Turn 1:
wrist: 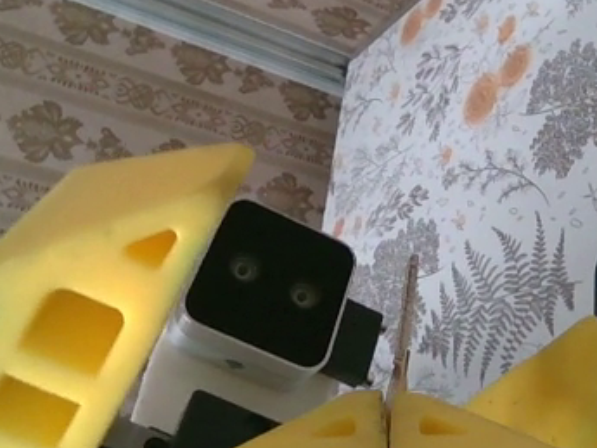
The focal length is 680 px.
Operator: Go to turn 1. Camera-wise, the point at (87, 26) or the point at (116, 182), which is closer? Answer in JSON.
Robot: {"value": "point at (116, 182)"}
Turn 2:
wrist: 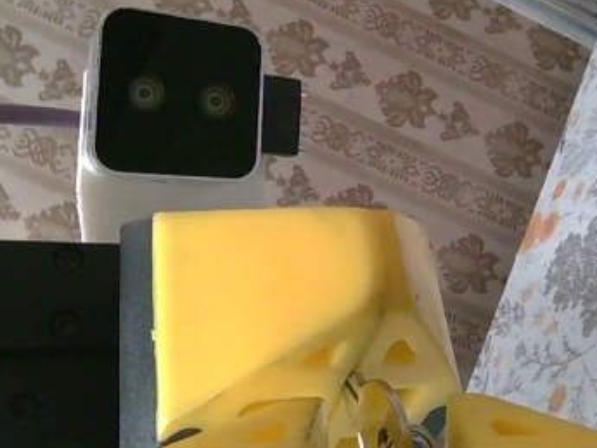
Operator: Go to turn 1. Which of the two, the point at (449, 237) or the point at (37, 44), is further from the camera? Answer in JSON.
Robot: {"value": "point at (37, 44)"}
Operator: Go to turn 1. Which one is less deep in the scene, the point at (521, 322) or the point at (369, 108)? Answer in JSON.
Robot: {"value": "point at (521, 322)"}
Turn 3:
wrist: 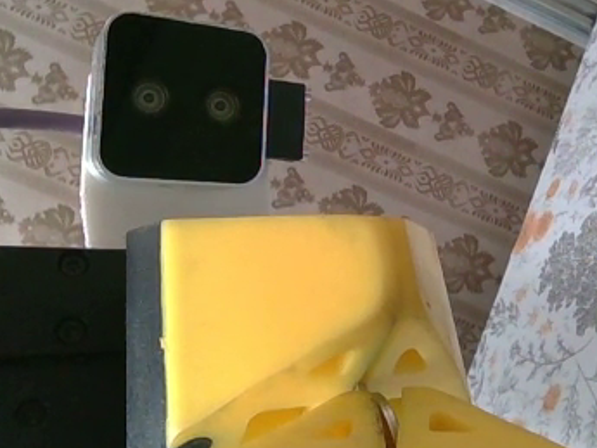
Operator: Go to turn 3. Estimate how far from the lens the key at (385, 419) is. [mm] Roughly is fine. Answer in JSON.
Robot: {"value_mm": 83}
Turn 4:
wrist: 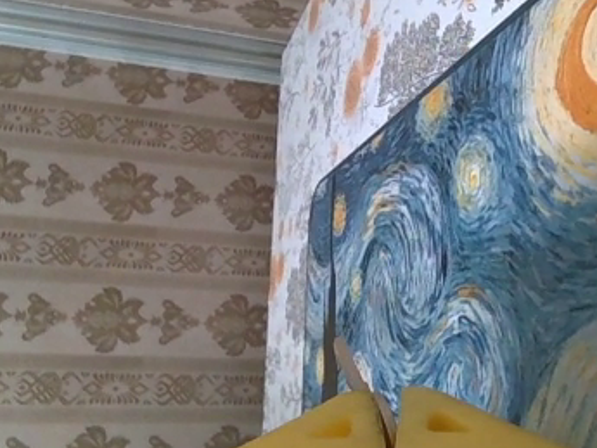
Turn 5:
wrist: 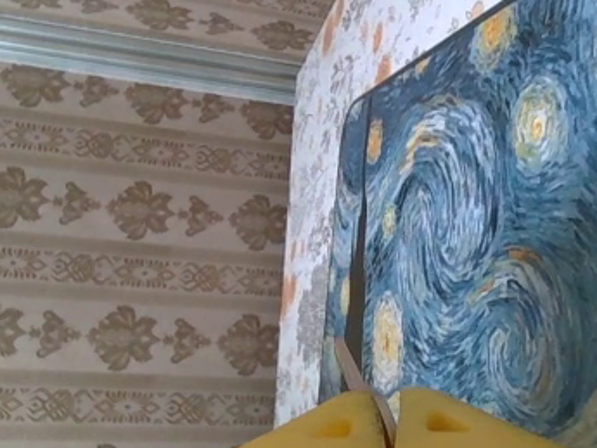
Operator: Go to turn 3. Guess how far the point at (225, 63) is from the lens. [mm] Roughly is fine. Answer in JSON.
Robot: {"value_mm": 178}
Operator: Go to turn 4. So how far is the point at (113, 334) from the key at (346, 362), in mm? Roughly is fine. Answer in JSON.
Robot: {"value_mm": 619}
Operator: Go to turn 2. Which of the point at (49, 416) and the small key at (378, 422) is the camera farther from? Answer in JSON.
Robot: {"value": "point at (49, 416)"}
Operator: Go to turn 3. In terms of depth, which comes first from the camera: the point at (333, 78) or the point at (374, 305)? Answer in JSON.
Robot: {"value": "point at (374, 305)"}
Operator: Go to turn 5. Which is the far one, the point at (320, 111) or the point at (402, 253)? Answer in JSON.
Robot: {"value": "point at (320, 111)"}
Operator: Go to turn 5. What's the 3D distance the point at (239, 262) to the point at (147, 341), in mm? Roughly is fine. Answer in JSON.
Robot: {"value_mm": 131}
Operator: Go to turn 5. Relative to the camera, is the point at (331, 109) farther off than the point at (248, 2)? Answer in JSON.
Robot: {"value": false}
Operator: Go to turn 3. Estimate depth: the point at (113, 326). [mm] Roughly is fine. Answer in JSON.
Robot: {"value_mm": 154}
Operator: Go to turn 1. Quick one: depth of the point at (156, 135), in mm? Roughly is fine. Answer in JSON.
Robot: {"value_mm": 775}
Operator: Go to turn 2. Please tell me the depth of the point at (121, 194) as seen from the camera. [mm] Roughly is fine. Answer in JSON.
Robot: {"value_mm": 177}
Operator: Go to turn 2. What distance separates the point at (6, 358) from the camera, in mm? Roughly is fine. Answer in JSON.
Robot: {"value_mm": 147}
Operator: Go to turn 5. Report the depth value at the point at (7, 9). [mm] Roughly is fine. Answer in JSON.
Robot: {"value_mm": 764}
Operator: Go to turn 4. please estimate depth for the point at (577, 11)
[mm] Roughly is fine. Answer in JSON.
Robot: {"value_mm": 88}
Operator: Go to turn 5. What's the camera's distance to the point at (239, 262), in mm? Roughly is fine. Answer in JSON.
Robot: {"value_mm": 807}
